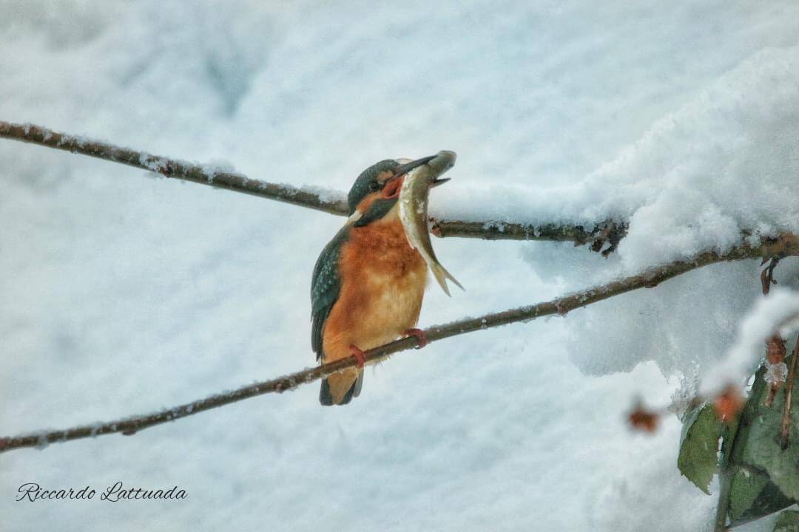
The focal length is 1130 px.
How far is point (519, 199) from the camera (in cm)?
58.6
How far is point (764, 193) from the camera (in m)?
0.532
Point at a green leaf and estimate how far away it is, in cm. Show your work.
Location: (700, 447)
Endpoints: (697, 487), (703, 405)
Apparent span = sqrt((703 - 697)^2 + (487 - 405)^2) = 82 px
Actual span ≈ 3.9 cm
Distance = focal length * actual span / apparent span = 1130 * 3.9 / 82 = 53.7 cm
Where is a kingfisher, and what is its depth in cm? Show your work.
Location: (366, 280)
Endpoints: (339, 402), (392, 160)
Apparent span = sqrt((392 - 339)^2 + (402 - 160)^2) = 248 px
Actual span ≈ 14.1 cm
Distance = focal length * actual span / apparent span = 1130 * 14.1 / 248 = 64.2 cm
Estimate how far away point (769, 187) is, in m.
0.534
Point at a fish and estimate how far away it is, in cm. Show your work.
Location: (419, 211)
Endpoints: (422, 165), (444, 292)
Apparent span = sqrt((444 - 422)^2 + (292 - 165)^2) = 129 px
Actual span ≈ 6.0 cm
Distance = focal length * actual span / apparent span = 1130 * 6.0 / 129 = 52.6 cm
